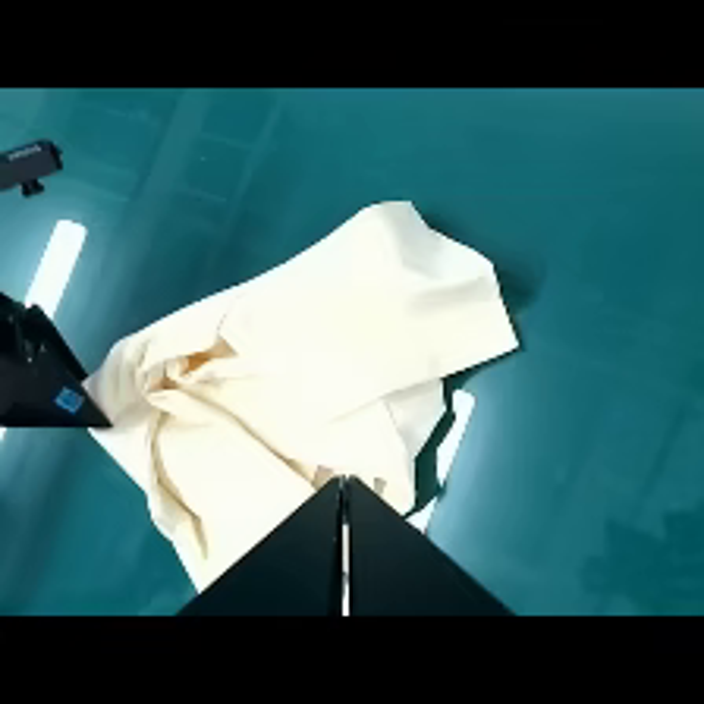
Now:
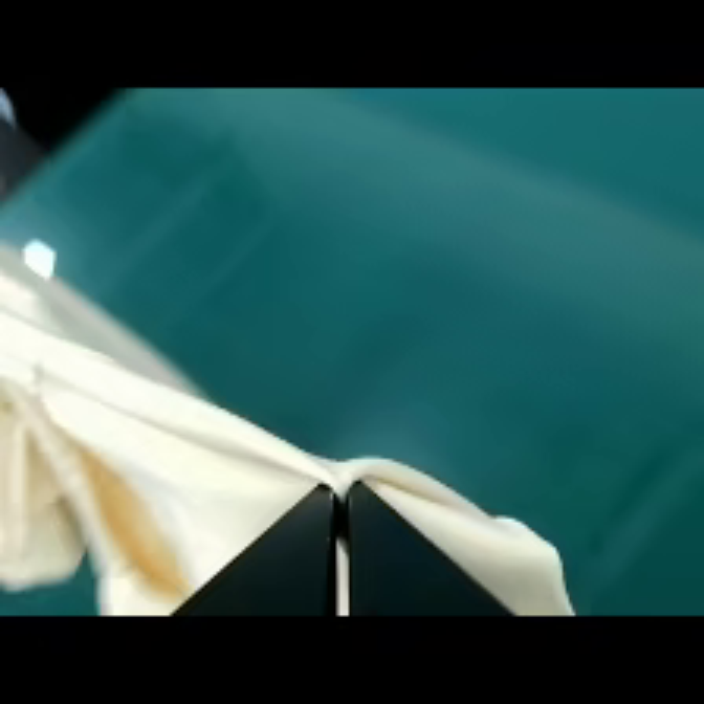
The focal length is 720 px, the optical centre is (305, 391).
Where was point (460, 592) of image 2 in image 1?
on the gripper
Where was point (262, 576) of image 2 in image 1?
on the gripper
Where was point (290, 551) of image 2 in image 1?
on the gripper
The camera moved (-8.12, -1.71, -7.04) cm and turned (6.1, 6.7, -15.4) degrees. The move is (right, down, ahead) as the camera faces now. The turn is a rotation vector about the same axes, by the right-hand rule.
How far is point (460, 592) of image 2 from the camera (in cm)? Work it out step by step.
Match in image 1: it moves with the camera, so can't triangulate
Depth ≈ 10.9 cm
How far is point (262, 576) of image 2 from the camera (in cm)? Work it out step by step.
Match in image 1: it moves with the camera, so can't triangulate
Depth ≈ 11.6 cm
